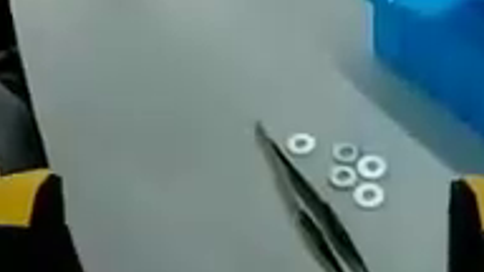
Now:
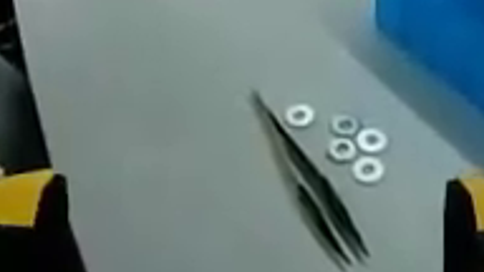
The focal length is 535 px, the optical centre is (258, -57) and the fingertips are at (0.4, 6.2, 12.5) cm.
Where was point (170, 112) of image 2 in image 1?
[173, 140]
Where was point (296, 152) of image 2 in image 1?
[298, 179]
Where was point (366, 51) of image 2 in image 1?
[366, 80]
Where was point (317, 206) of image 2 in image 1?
[319, 230]
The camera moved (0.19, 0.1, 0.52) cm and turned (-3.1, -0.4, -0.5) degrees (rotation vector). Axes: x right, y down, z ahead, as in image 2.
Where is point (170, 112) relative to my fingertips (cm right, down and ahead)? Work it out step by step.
Match in image 1: (173, 140)
Lens distortion: too large to triangulate
Estimated depth ≈ 29.8 cm
Right of the camera ≈ -5.1 cm
Down from the camera ≈ 9.9 cm
From the fingertips = (right, down, depth) − fingertips = (-5.1, 9.9, 29.8) − (0.4, 6.2, 12.5) = (-5.5, 3.7, 17.3) cm
Is that point where the fingertips would close? no
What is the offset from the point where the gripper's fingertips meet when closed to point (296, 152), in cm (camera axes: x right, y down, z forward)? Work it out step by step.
Match in image 1: (298, 179)
Lens distortion: too large to triangulate
Estimated depth ≈ 26.4 cm
Right of the camera ≈ 2.0 cm
Down from the camera ≈ 11.0 cm
From the fingertips = (right, down, depth) − fingertips = (2.0, 11.0, 26.4) − (0.4, 6.2, 12.5) = (1.6, 4.8, 13.9) cm
Is that point where the fingertips would close? no
